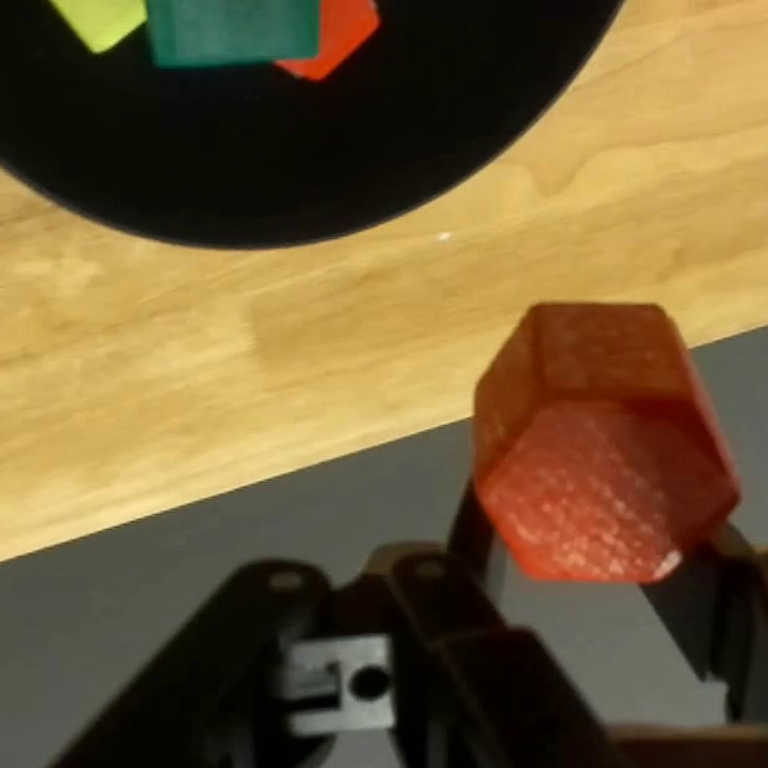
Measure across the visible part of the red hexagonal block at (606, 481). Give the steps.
Physical size ≈ 4.4 cm
Opposite edges: (606, 305), (606, 582)
Size in pixels = 582 − 305 = 277 px
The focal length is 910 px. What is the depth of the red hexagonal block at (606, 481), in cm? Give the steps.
Distance = focal length × physical size / size in pixels = 910 × 4.4 / 277 = 14.5 cm
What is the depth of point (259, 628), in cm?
10.9
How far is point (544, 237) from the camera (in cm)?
40.3
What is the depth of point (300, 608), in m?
0.11
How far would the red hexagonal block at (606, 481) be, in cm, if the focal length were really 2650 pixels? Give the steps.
Distance = focal length × physical size / size in pixels = 2650 × 4.4 / 277 = 42.1 cm
